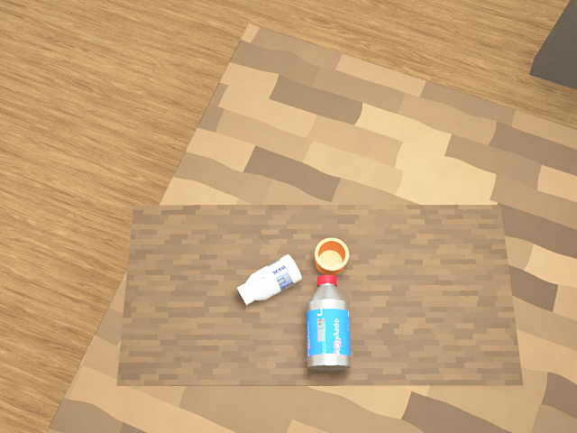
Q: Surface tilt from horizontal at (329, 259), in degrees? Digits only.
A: 0
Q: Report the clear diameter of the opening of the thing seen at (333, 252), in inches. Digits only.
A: 1.7
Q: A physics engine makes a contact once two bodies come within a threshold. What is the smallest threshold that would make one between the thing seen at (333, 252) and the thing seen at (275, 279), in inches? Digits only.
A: 1.2
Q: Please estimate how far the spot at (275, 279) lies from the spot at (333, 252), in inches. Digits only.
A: 4.5
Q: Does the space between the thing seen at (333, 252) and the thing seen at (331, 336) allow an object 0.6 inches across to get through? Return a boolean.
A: False
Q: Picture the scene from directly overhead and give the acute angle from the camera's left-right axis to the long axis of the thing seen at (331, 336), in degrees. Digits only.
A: 90
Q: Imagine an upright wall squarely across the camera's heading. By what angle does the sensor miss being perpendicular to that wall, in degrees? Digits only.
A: 20
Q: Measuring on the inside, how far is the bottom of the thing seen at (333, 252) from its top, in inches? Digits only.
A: 1.7
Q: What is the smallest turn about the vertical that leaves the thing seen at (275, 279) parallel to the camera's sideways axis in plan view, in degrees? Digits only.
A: 30
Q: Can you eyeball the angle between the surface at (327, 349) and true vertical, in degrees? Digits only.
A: 84
